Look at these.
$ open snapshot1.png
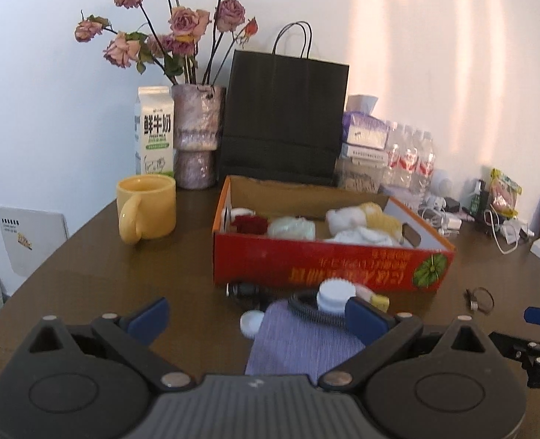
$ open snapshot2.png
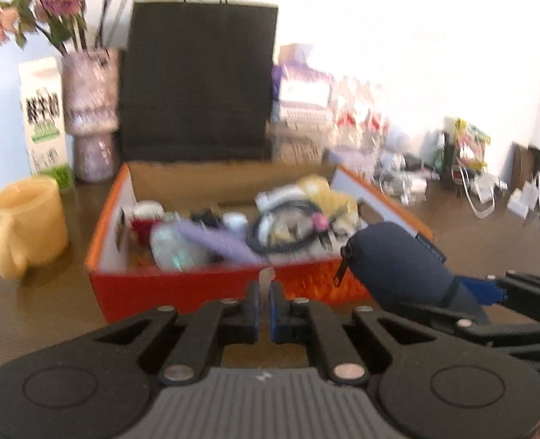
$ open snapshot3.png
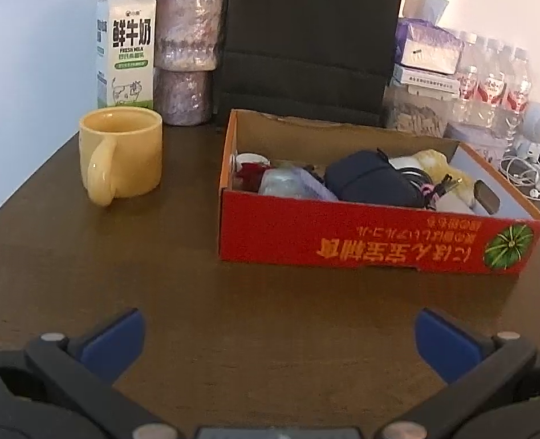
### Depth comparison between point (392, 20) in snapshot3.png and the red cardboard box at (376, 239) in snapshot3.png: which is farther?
Point (392, 20) in snapshot3.png

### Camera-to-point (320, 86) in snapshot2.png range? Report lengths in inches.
Approximately 18.6in

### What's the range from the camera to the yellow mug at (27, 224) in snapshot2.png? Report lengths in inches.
Approximately 9.2in

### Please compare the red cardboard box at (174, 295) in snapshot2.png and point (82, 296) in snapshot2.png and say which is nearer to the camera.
The red cardboard box at (174, 295) in snapshot2.png

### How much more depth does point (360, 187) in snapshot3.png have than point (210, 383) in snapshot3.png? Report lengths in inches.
Approximately 6.3in

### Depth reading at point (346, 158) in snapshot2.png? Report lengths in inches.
Approximately 22.0in

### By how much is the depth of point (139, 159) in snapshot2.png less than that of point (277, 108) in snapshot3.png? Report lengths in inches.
7.1in

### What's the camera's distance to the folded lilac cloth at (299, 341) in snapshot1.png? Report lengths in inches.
Approximately 8.4in

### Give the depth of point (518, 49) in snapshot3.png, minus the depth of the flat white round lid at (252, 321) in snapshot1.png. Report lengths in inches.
16.5in

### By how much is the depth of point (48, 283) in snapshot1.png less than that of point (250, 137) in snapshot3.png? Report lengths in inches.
11.8in

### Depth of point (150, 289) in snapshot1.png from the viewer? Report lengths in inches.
Approximately 11.5in

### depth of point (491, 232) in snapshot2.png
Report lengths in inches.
Approximately 19.0in

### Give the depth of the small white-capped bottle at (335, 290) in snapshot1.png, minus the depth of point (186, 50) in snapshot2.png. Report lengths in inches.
-5.8in

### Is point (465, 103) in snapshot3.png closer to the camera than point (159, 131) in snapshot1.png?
No

